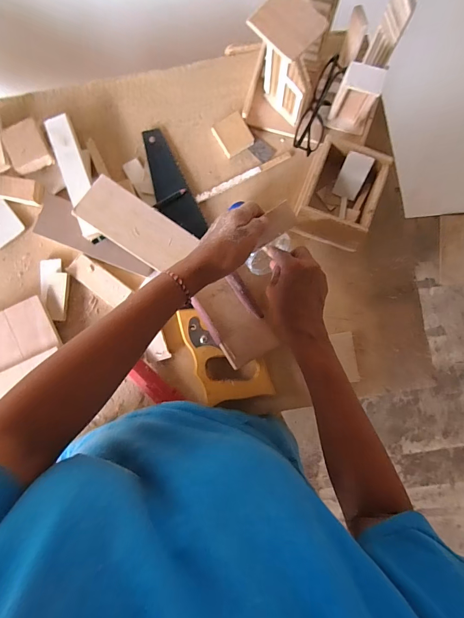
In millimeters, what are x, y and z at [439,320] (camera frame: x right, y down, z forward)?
(752, 42, 1185)

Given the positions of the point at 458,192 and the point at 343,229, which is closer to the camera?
the point at 343,229

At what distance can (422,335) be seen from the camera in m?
0.440

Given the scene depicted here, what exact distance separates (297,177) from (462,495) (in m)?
1.292

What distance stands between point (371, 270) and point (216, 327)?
0.755ft

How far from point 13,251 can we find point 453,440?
140.9cm

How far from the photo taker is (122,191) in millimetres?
444

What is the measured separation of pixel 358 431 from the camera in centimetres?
33.0

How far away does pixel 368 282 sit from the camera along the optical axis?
0.452 meters

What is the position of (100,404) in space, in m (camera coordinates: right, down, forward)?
(-0.117, 0.085, 0.289)

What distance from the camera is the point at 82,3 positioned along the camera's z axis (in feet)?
2.313

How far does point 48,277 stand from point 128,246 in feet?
0.418

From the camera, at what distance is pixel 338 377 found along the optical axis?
0.343 m

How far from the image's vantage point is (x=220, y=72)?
483 millimetres

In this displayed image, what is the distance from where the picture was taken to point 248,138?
0.466 metres

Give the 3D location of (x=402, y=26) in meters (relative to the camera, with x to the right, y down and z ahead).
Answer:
(0.195, -0.324, 0.374)

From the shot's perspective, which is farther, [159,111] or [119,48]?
[119,48]

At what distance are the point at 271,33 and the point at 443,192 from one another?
3.932ft

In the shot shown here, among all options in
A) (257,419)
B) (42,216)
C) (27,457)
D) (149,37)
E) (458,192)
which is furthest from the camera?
(458,192)

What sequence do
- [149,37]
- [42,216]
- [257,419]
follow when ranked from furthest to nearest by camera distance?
[149,37]
[42,216]
[257,419]

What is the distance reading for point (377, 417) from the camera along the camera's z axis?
1162 mm

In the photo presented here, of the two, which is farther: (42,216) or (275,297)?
(42,216)

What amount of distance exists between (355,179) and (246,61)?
9.71 inches
